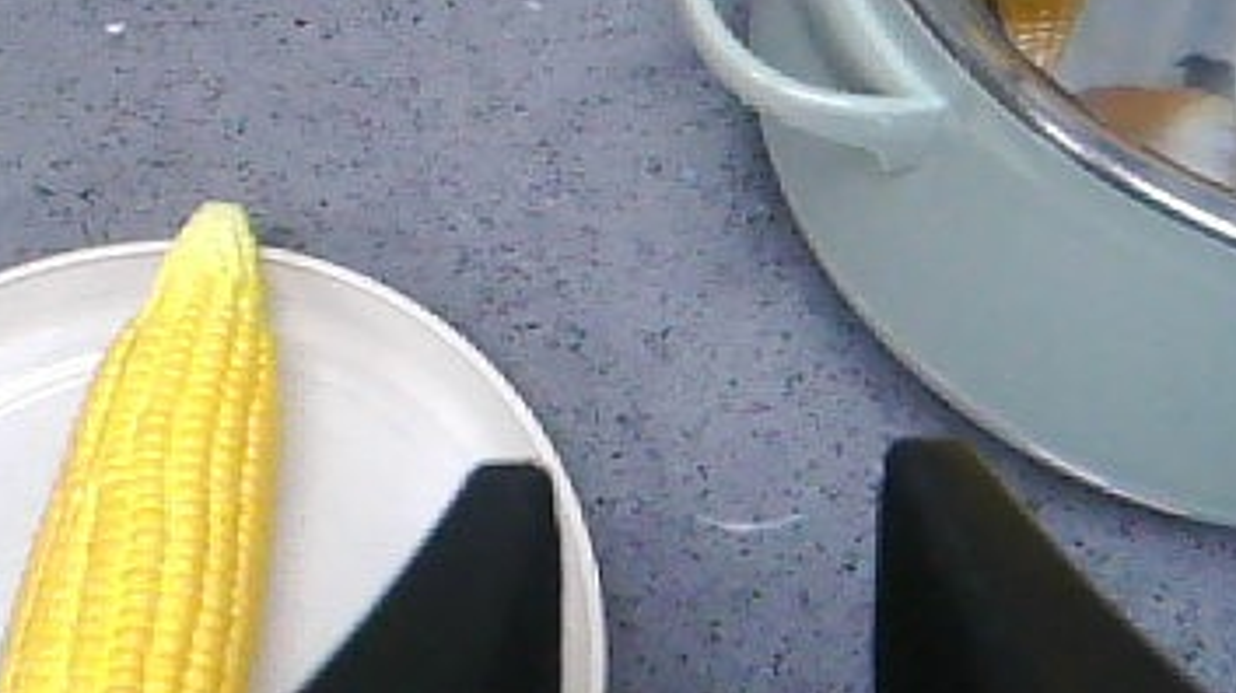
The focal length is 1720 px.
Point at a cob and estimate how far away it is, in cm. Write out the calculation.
Location: (117, 687)
Edge pixels: (26, 570), (252, 632)
Apparent size = √((252 - 26)² + (632 - 570)²) = 234 px
Actual size ≈ 4.5 cm
Depth = focal length × actual size / apparent size = 1720 × 4.5 / 234 = 33.1 cm
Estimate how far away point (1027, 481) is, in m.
0.417
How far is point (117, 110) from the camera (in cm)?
45.0
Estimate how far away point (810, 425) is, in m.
0.420
